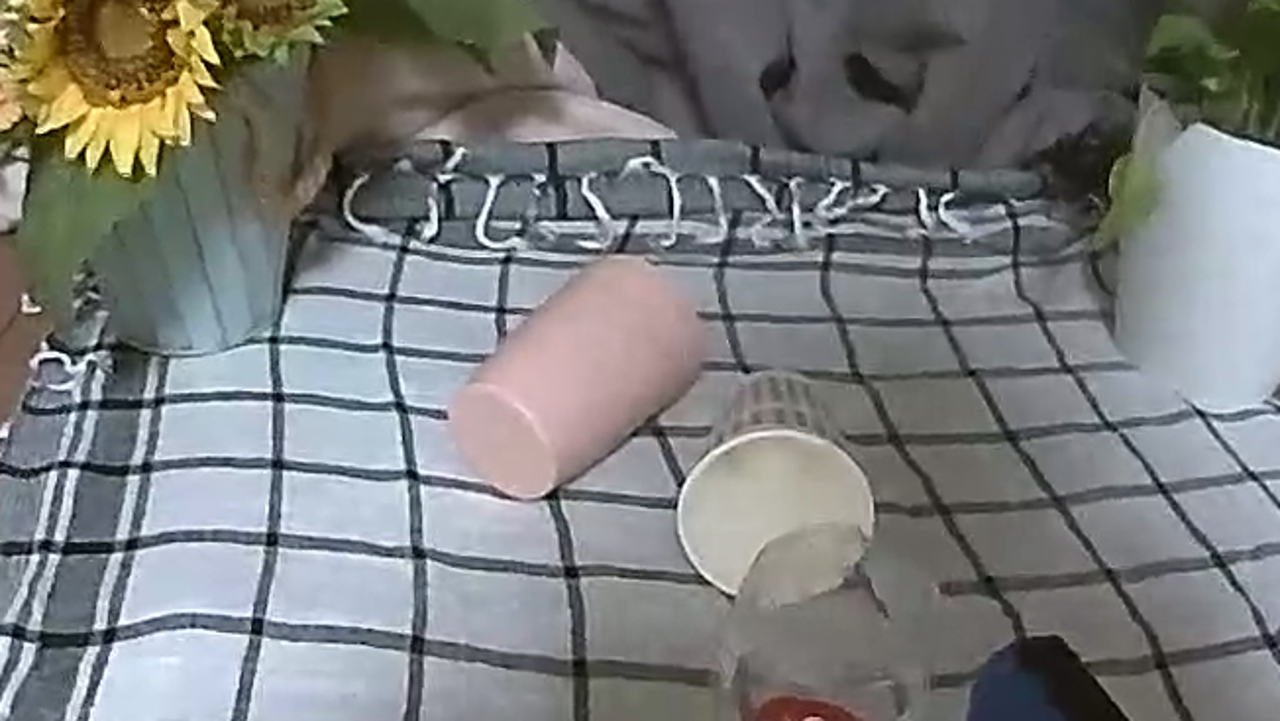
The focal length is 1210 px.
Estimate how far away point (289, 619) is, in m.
0.451
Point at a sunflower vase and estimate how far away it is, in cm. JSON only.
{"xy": [191, 75], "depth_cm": 45.4}
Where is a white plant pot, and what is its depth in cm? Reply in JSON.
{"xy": [1241, 252], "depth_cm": 51.5}
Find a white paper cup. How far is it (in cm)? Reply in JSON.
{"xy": [774, 498], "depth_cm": 44.2}
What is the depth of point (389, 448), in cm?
55.3
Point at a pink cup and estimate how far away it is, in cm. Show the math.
Pixel: (578, 403)
Edges: (471, 469), (680, 291)
Size in the image = √((680 − 471)² + (469 − 291)²) = 275 px
Physical size ≈ 12.4 cm
Depth = focal length × physical size ÷ size in the image = 1210 × 12.4 ÷ 275 = 54.6 cm
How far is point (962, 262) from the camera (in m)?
0.695
